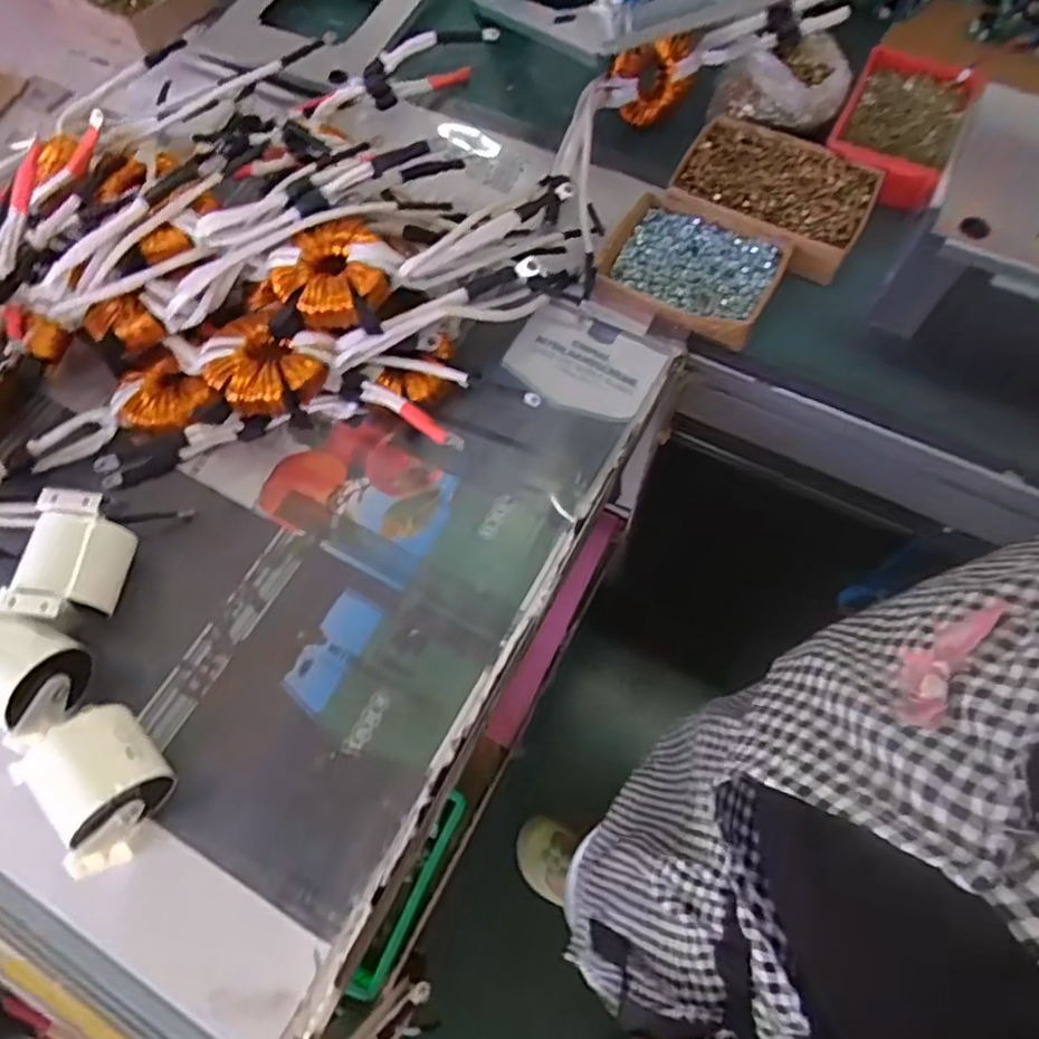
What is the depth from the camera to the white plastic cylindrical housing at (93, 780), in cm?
54.7
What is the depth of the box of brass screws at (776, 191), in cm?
82.3
